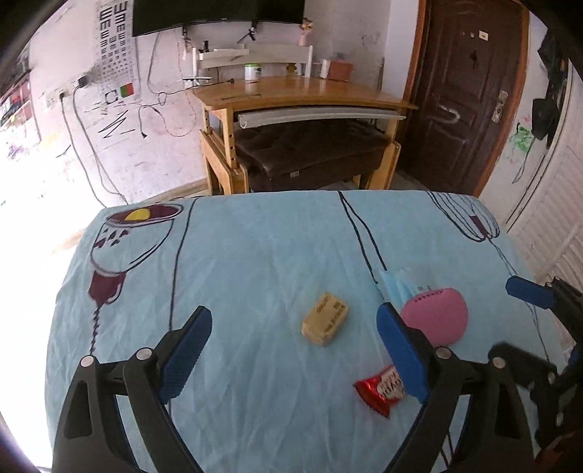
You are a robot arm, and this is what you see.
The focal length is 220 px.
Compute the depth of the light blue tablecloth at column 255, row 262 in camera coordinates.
17.0 centimetres
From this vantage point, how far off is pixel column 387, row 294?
15.9 centimetres
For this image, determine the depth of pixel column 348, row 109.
82.6 centimetres
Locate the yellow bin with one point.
I can't find the yellow bin in this picture.
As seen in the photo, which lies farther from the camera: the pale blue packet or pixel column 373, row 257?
pixel column 373, row 257
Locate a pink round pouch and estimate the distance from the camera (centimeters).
column 435, row 320, 12.5 centimetres
